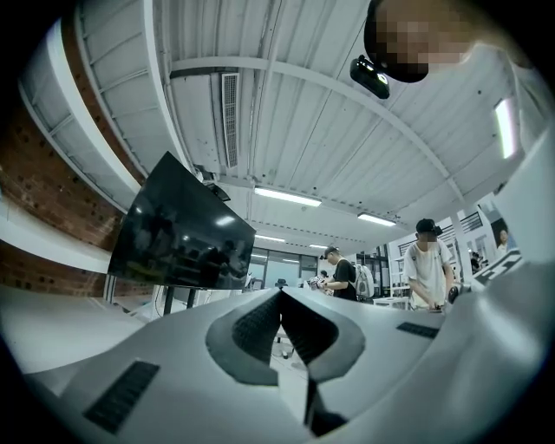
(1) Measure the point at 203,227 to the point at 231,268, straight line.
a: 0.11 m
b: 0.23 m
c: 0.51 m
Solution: c
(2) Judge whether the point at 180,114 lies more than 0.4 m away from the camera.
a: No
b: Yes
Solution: b
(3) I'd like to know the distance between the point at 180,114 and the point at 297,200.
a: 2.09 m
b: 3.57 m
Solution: a
